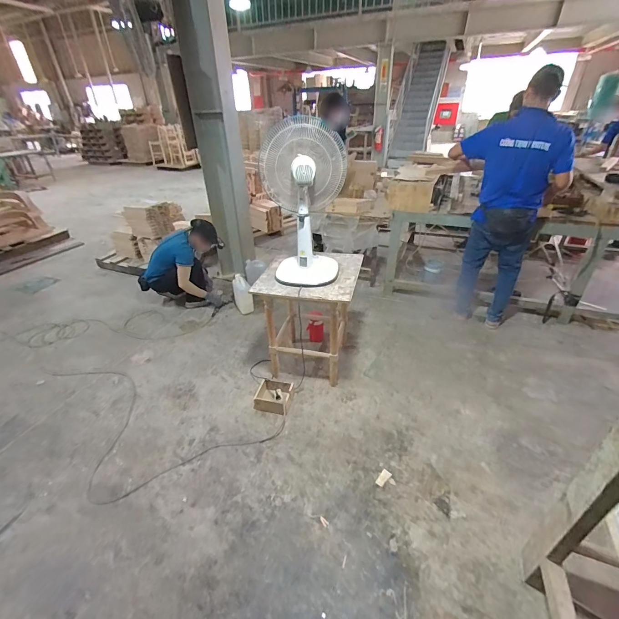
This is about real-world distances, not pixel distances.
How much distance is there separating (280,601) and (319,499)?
37.6 cm

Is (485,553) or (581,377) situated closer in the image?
(485,553)

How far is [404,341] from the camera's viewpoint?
232.7 cm

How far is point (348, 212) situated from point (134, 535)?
237.6cm

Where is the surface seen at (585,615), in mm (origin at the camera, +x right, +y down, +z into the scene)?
(929, 1030, 1091)

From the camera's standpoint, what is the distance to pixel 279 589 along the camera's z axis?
1182mm

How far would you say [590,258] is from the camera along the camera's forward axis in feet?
7.083

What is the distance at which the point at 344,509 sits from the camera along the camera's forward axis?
1395 mm

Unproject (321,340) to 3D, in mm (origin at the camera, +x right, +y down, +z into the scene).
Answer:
(84, 226, 2355)

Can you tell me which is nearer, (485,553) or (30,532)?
(485,553)

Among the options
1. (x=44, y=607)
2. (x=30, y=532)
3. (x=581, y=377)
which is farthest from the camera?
(x=581, y=377)

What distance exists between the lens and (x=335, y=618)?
1109mm

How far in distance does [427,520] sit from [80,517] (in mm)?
1532

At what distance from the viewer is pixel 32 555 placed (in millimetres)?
1369

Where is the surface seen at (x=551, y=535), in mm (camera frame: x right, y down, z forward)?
(769, 719, 1030)

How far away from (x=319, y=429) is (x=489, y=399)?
3.264 ft

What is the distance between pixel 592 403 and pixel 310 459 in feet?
5.161

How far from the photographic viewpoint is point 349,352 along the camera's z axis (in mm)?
2236

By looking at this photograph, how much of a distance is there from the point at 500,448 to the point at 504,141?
66.71 inches

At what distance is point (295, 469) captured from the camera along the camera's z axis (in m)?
1.549

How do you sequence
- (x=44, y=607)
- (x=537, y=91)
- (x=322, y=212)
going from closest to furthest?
(x=44, y=607) → (x=537, y=91) → (x=322, y=212)

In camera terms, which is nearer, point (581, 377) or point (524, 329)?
point (581, 377)

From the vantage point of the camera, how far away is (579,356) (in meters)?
2.066
